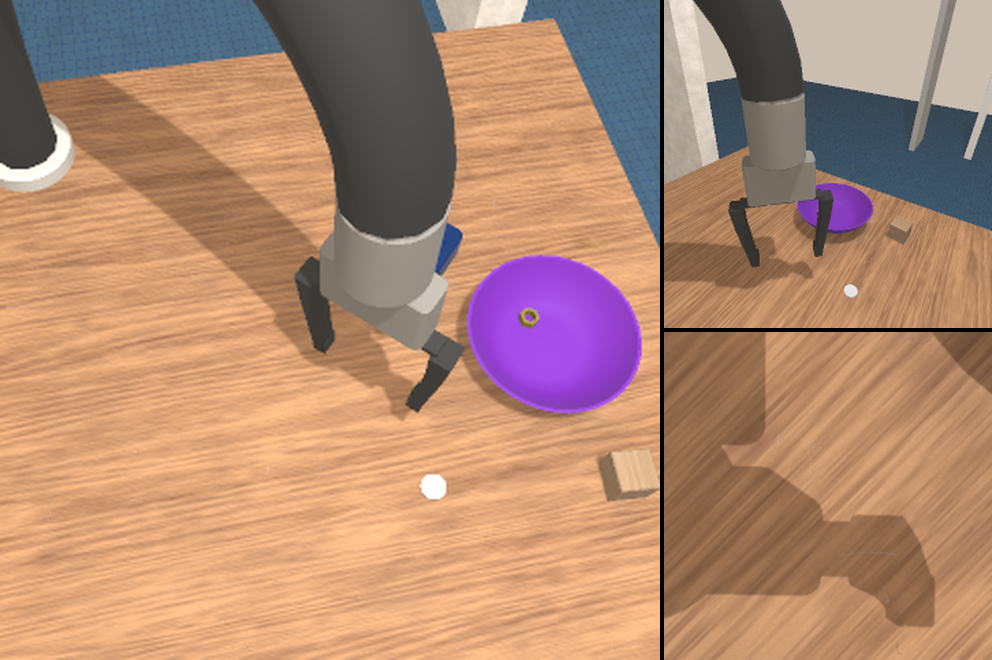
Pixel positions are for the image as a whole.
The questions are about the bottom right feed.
1. What's the 3D distance the surface at <943, 544> to the surface at <835, 574>?
0.037 m
2. For the log: distance between the surface at <674, 592> and the surface at <671, 372>?
0.073 m
3. How far from the camera would you say the surface at <943, 544> is?
0.178 m
4. What is the depth value of the surface at <671, 372>?
0.172 m
5. How far off is the surface at <947, 627> from whoever took this picture?
0.179 m
6. What's the camera's distance to the surface at <794, 388>?
0.174 m
